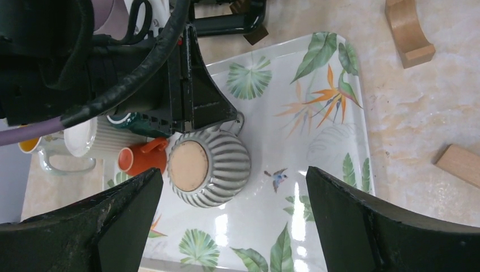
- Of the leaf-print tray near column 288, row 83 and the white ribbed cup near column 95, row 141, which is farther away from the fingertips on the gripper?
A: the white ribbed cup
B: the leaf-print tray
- A
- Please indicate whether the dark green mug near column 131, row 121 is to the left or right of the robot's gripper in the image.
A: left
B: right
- A
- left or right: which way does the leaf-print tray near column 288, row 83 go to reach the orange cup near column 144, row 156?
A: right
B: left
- B
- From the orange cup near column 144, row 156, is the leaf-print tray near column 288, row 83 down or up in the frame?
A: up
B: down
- A
